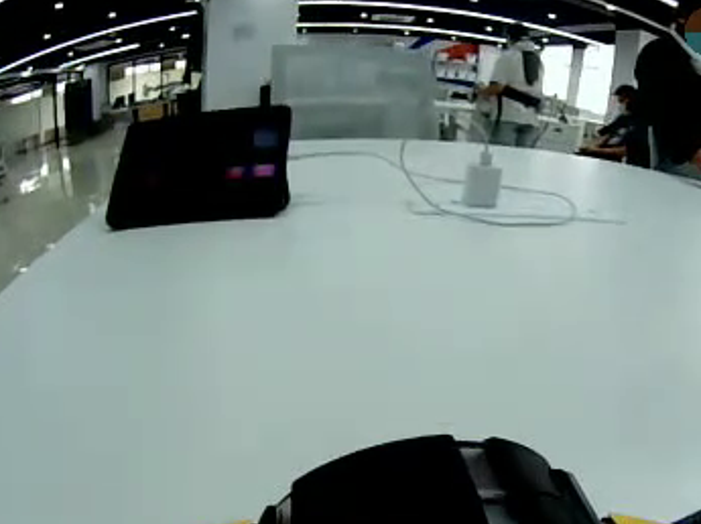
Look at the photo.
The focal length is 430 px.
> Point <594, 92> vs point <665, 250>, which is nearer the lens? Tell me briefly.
Point <665, 250>, by the look of it.
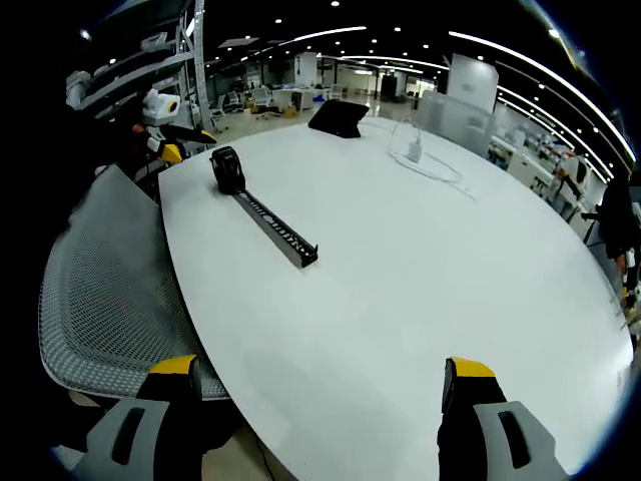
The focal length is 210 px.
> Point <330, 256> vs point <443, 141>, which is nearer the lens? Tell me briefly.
Point <330, 256>, by the look of it.
